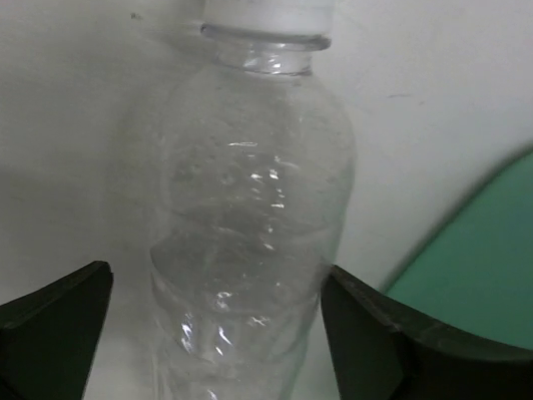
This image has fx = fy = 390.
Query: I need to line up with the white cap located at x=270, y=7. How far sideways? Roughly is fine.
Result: right 2 cm
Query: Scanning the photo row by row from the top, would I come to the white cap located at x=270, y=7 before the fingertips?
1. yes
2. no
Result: 1
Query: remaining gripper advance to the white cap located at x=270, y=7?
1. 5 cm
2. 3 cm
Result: 1
